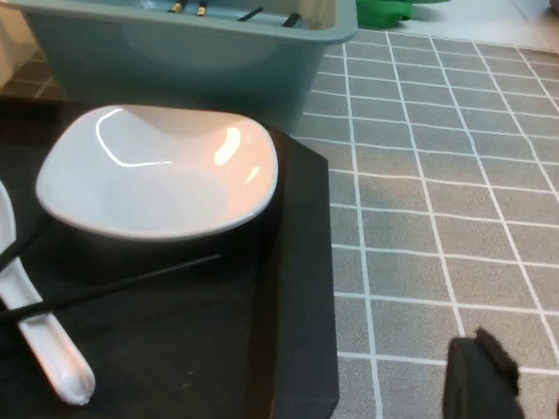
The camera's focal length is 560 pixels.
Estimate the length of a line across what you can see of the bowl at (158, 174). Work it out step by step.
Actual span ≈ 13.0 cm
Opposite edges: (42, 164), (276, 184)
Apparent span = √((276 − 42)² + (184 − 164)²) = 235 px
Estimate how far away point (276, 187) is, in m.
0.345
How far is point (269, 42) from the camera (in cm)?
34.7
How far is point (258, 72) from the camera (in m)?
0.374
